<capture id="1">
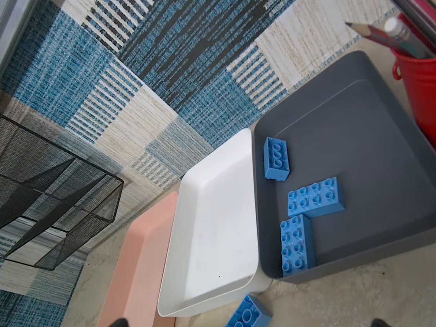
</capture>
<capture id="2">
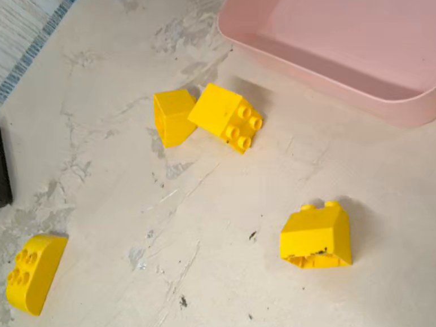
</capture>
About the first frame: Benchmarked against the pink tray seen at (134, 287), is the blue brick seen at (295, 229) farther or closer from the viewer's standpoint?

Closer.

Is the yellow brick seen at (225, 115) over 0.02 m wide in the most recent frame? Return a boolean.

True

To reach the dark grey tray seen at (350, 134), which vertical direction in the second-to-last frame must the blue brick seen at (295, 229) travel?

Up.

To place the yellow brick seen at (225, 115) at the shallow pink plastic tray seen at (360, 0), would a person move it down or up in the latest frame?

Up.

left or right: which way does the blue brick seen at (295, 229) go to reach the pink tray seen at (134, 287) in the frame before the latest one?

Left.

